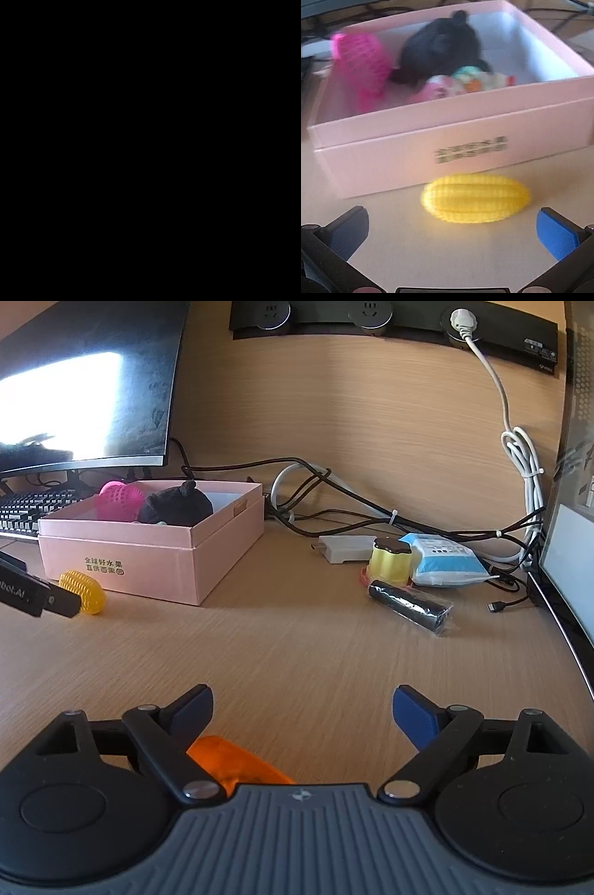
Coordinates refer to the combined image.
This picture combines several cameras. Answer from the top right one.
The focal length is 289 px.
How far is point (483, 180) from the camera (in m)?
0.173
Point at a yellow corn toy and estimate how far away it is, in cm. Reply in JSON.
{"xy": [476, 204], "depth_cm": 17.0}
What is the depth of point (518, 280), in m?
0.151
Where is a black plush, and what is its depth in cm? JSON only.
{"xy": [438, 48], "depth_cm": 23.9}
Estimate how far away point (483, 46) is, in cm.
34.3
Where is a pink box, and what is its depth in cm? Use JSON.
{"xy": [458, 133], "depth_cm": 18.2}
